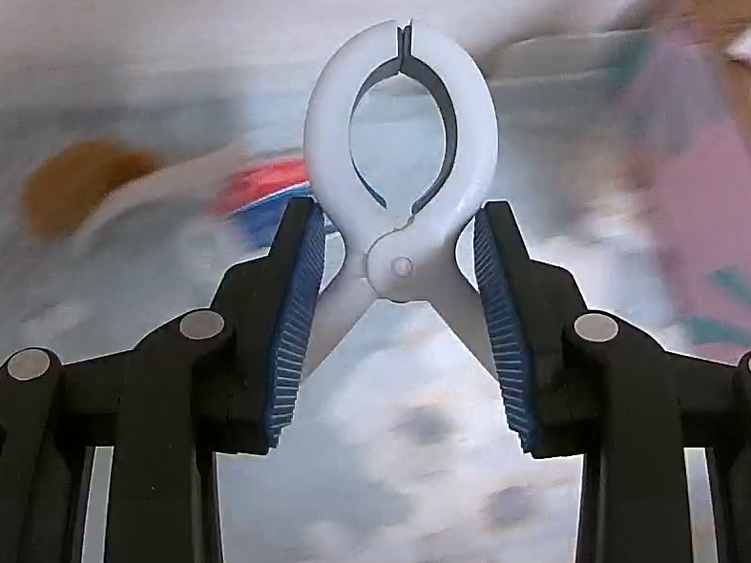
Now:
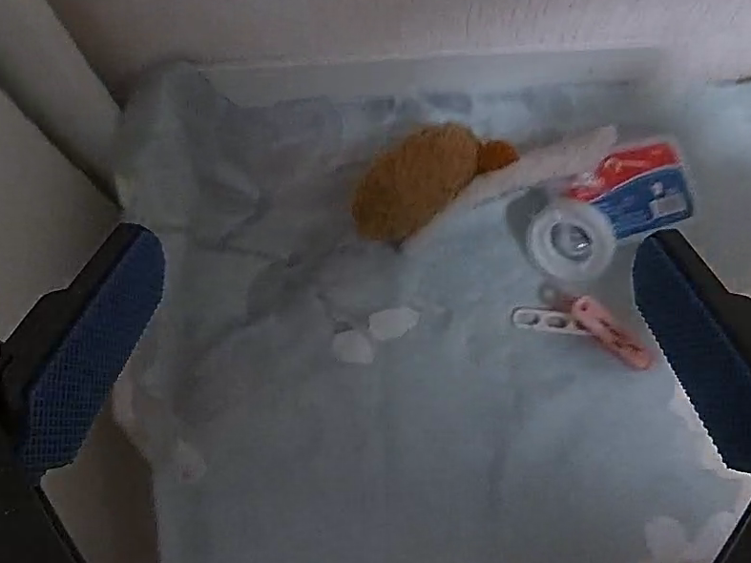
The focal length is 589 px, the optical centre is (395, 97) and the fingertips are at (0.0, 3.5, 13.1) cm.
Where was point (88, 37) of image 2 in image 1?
out of view
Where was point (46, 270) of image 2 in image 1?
out of view
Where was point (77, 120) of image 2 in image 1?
out of view
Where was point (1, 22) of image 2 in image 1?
out of view
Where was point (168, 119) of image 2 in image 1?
out of view
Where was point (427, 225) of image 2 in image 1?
[82, 228]
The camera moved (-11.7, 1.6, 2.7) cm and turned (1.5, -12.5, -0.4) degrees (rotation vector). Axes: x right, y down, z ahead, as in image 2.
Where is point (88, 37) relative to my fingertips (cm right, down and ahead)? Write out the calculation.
Match in image 1: out of view, so can't triangulate
Estimated depth ≈ 26.4 cm
Right of the camera ≈ -15.3 cm
Down from the camera ≈ -3.0 cm
Offset = (right, down, depth) - fingertips = (-15.3, -3.0, 26.4) - (0.0, 3.5, 13.1) = (-15.3, -6.5, 13.3) cm
If I closed now, would that point be between the fingertips? no
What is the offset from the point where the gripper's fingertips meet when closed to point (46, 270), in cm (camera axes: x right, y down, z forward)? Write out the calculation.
Match in image 1: out of view, so can't triangulate
Estimated depth ≈ 25.2 cm
Right of the camera ≈ -17.8 cm
Down from the camera ≈ 8.8 cm
Offset = (right, down, depth) - fingertips = (-17.8, 8.8, 25.2) - (0.0, 3.5, 13.1) = (-17.8, 5.3, 12.1) cm
If I closed now, would that point be between the fingertips? no
